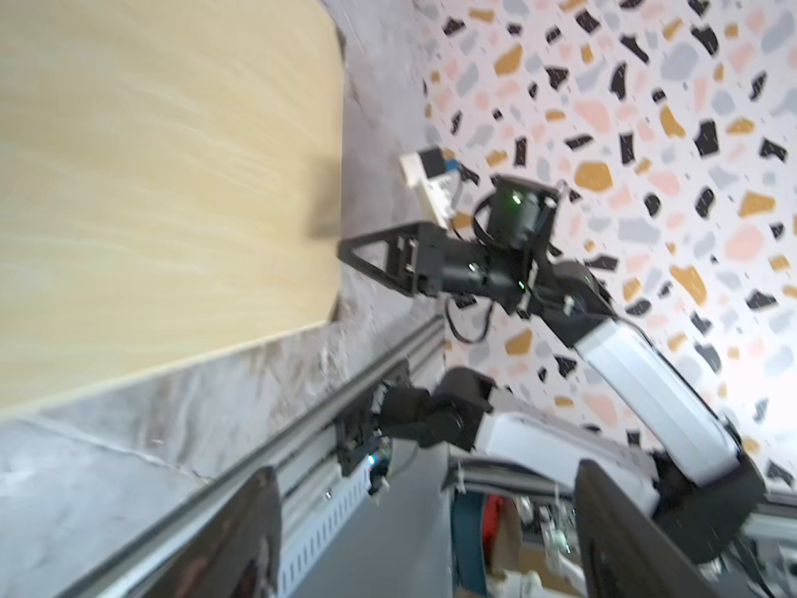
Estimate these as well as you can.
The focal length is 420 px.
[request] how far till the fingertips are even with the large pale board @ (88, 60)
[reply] Around 18.8 centimetres forward.
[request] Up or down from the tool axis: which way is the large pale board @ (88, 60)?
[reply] Shift up.
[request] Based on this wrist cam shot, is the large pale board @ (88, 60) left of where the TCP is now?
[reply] Yes.
